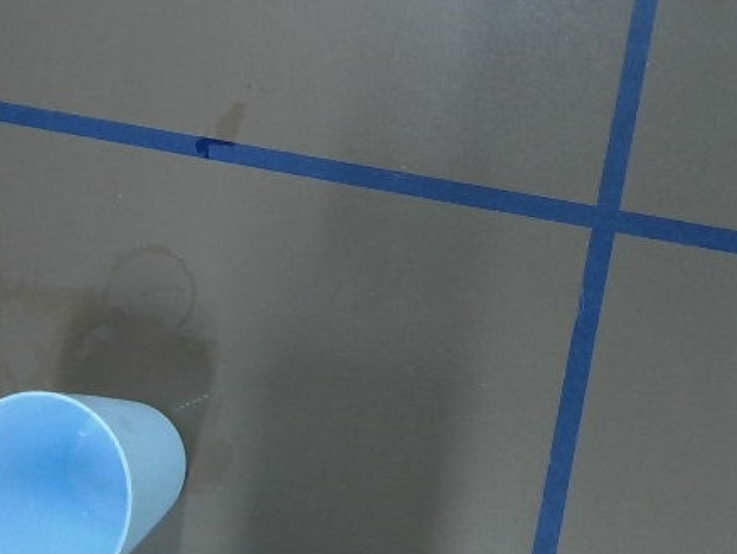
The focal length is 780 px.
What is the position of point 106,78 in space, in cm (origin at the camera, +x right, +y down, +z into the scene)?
(-12.8, -9.7, 37.5)

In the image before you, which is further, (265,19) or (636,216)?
(265,19)

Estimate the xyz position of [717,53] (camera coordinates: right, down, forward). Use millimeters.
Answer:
(155, -100, 342)

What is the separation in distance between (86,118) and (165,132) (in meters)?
0.041

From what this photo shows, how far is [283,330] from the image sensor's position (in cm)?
35.8

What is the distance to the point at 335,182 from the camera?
0.359 m

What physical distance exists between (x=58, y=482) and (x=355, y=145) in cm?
20.5

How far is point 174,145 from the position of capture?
370mm

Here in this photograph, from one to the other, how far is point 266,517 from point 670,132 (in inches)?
9.83

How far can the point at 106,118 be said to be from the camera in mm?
374

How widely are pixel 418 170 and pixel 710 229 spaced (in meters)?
0.131

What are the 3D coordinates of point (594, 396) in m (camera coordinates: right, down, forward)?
(0.098, 0.052, 0.341)

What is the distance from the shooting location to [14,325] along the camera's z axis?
37.4 cm

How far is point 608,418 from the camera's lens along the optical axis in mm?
340

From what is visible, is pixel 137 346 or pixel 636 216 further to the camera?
pixel 137 346

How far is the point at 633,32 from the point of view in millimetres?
347

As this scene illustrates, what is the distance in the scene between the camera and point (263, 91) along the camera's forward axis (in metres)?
0.366

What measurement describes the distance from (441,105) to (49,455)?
0.778ft

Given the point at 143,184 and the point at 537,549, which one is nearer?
the point at 537,549

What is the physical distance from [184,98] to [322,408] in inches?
6.34

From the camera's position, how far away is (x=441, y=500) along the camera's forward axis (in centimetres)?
34.6
